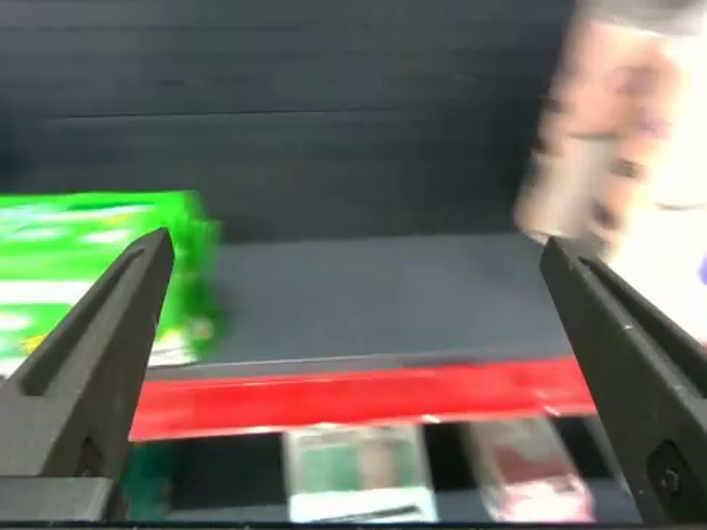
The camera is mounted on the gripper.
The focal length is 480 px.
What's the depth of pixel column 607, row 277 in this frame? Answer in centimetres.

11.5 centimetres.

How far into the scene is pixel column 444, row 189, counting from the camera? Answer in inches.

19.5 inches.

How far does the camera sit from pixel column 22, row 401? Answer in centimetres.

7.5 centimetres.

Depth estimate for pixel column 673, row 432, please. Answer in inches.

3.3 inches.

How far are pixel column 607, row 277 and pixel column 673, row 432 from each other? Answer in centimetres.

4.0 centimetres.

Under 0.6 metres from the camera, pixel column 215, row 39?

Yes.

